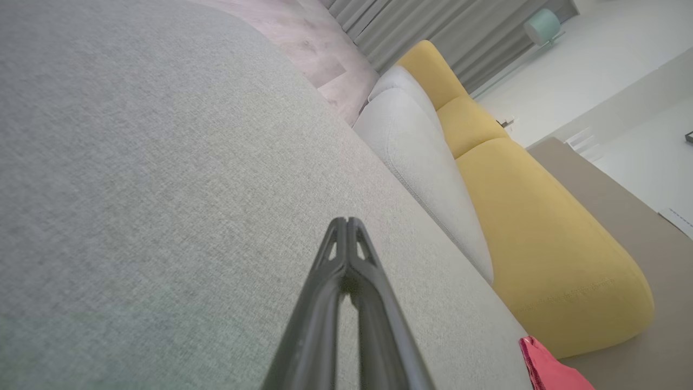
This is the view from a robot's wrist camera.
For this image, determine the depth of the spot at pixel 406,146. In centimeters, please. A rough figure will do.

75

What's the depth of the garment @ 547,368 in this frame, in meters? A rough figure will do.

0.42

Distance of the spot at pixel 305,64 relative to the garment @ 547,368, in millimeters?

1679

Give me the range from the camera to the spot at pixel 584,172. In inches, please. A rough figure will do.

50

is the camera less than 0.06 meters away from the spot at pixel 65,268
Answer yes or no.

No.

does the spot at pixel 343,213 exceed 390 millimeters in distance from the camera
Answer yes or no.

No.

